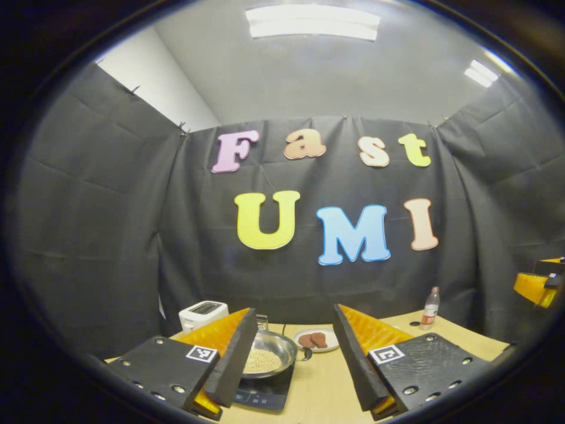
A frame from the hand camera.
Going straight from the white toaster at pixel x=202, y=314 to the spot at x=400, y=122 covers 1972 mm.
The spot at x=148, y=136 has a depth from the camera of 960 mm.
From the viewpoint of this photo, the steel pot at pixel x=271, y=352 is 474 mm away.
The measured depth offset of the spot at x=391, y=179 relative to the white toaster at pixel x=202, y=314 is 424 mm.
